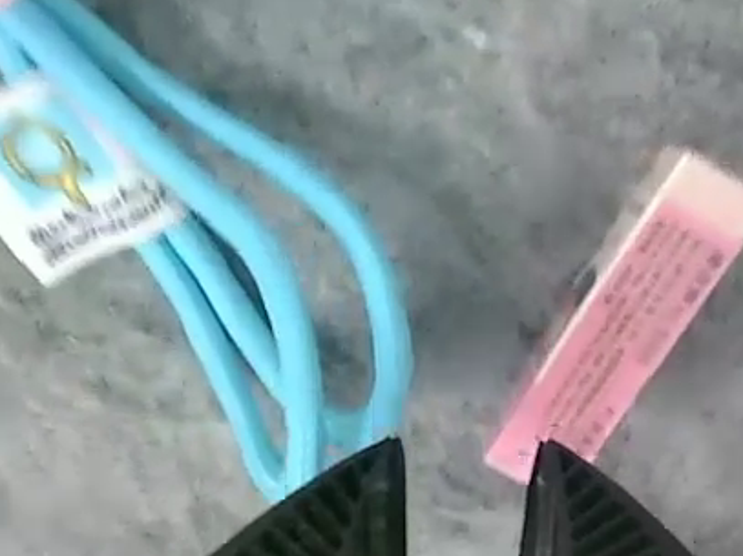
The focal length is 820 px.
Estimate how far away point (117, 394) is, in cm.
15.1
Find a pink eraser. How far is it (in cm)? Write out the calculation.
Position in the image: (634, 330)
Opposite edges: (517, 481), (721, 168)
Apparent size = sqrt((721 - 517)^2 + (481 - 168)^2) = 374 px
Real size: about 6.1 cm
Distance from the camera = focal length * real size / apparent size = 820 * 6.1 / 374 = 13.4 cm
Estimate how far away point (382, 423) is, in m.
0.136
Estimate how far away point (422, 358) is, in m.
0.147
